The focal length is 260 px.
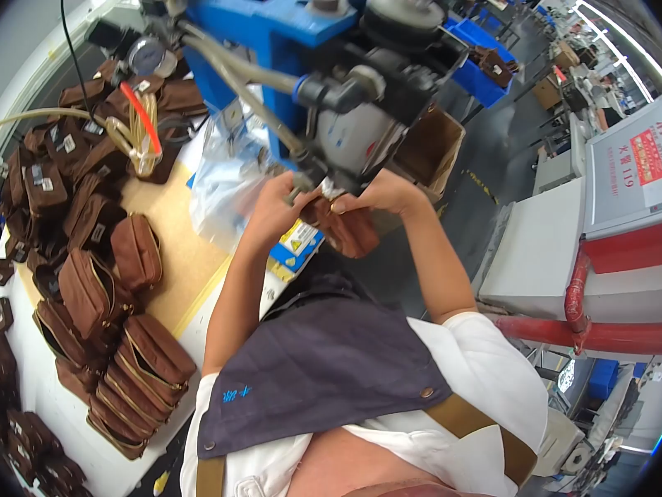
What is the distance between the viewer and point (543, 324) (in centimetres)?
79.8

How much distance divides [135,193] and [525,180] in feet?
7.890

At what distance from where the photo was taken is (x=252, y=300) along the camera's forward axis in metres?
0.346

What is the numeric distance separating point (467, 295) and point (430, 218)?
140 millimetres

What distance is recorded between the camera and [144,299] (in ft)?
1.600

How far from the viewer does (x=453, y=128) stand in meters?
0.857

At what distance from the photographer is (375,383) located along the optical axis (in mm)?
213

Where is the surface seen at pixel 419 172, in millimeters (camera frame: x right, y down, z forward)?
(398, -335, 1060)

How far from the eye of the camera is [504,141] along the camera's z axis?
164.6 cm

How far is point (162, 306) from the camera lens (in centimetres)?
52.6

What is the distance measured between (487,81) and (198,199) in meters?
1.463

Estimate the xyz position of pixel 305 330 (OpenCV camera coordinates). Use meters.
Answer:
(-0.033, 0.107, 0.322)

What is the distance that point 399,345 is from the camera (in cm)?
24.8

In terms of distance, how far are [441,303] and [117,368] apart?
697 millimetres

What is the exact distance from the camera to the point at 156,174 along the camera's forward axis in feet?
1.688

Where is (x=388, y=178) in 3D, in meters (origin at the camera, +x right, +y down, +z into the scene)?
(0.081, -0.098, 0.344)

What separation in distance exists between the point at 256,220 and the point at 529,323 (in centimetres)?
124.4

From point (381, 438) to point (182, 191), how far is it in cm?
65.2
